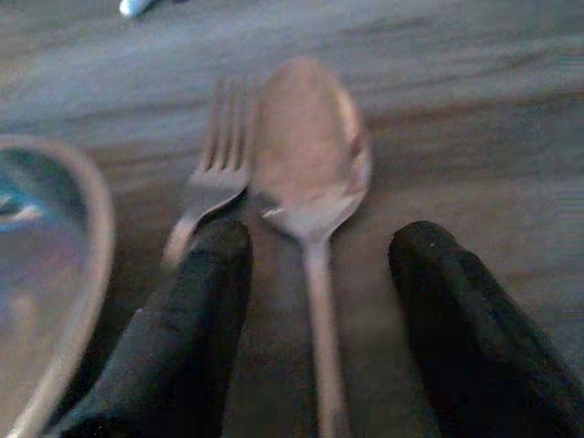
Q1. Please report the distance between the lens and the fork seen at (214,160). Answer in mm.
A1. Approximately 143 mm.

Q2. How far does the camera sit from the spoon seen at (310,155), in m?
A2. About 0.125 m.

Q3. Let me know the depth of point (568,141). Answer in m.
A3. Point (568,141) sits about 0.124 m away.

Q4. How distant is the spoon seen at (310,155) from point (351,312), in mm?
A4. It's about 54 mm.

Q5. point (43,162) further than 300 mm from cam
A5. No.

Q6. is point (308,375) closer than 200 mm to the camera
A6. Yes.

